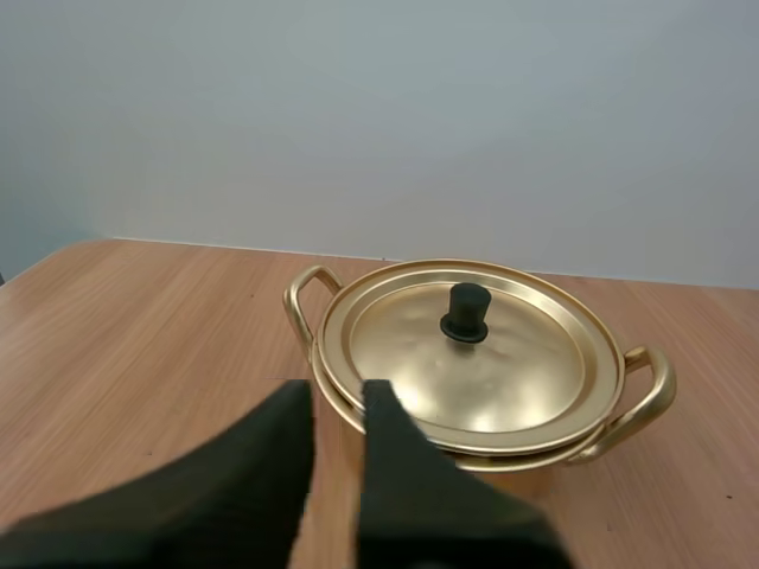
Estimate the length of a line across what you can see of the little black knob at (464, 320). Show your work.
True span ≈ 3.1 cm
Opposite edges: (462, 341), (469, 283)
Span in the image = √((469 - 462)² + (341 - 283)²) = 58 px
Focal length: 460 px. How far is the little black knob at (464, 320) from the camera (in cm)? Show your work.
Distance from the camera = focal length × true span / span in the image = 460 × 3.1 / 58 = 24.6 cm
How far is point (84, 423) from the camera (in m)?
0.280
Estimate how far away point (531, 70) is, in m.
0.401
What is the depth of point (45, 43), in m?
0.405
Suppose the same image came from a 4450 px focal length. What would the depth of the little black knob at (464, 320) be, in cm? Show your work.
Distance from the camera = focal length × true span / span in the image = 4450 × 3.1 / 58 = 237.8 cm
